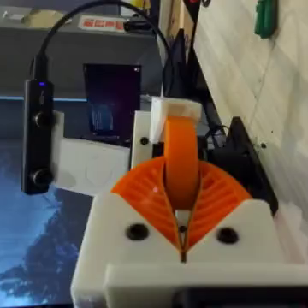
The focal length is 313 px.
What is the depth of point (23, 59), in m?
3.494
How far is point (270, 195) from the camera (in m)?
0.423
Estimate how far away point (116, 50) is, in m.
3.466
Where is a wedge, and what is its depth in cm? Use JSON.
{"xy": [181, 162], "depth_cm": 17.9}
